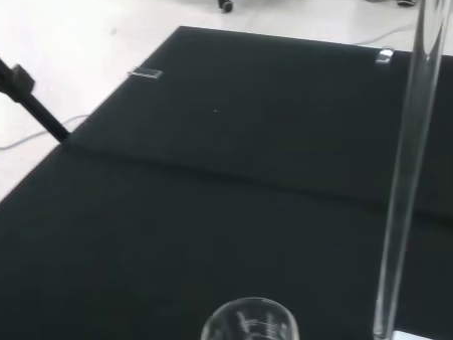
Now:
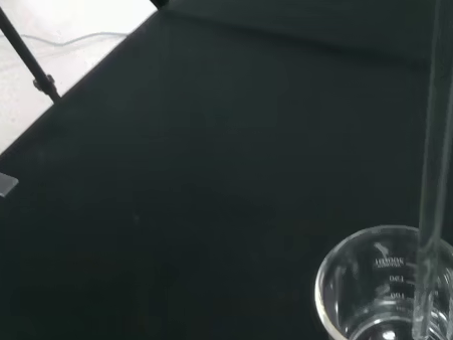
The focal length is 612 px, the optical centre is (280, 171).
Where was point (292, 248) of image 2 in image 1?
[183, 326]
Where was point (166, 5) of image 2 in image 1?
[66, 139]
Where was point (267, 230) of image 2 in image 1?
[163, 314]
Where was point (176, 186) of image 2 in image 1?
[88, 287]
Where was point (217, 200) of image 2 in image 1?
[122, 295]
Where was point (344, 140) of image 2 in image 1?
[217, 242]
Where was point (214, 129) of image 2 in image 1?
[115, 240]
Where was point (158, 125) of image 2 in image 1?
[68, 239]
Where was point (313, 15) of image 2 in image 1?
[189, 147]
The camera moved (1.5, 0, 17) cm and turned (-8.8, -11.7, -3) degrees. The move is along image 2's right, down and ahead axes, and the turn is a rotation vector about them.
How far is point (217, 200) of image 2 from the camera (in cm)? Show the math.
Match in image 1: (122, 295)
Lens distortion: small
Corrected for the turn = (122, 295) rotated by (8.8, 11.7, 3) degrees = (249, 192)
Disparity in x = 249 - 217 = 32 px
Pixels from centre = 249 - 280 = -31 px
Depth = (focal length * move right - pixels from centre * move ahead) / disparity = (612 * 1.5 - (-31) * 17) / 32 = (918 - (-527)) / 32 = 1445 / 32 = 45.2 cm
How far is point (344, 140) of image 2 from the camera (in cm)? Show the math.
Match in image 1: (217, 242)
Lens distortion: small
Corrected for the turn = (217, 242) rotated by (8.8, 11.7, 3) degrees = (341, 147)
Disparity in y = 147 - 140 = 7 px, too small to triangulate
Estimated depth ~ 46.1 cm
